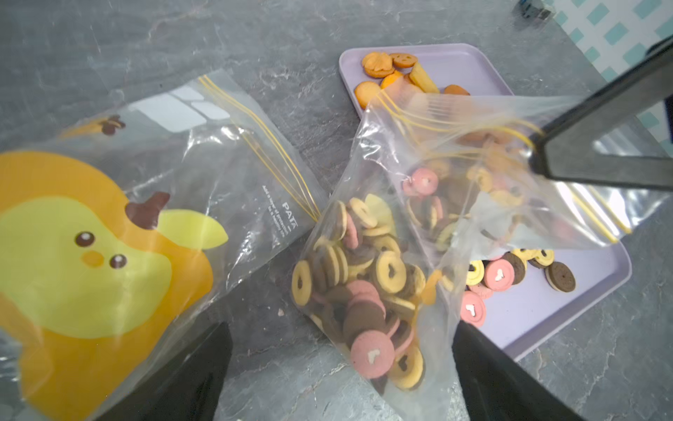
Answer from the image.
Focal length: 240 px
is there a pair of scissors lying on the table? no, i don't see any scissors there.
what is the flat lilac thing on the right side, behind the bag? a tray
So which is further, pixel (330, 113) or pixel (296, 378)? pixel (330, 113)
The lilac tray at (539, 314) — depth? 0.227 m
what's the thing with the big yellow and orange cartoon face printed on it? a clear zip bag
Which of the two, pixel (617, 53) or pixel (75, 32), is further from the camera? pixel (617, 53)
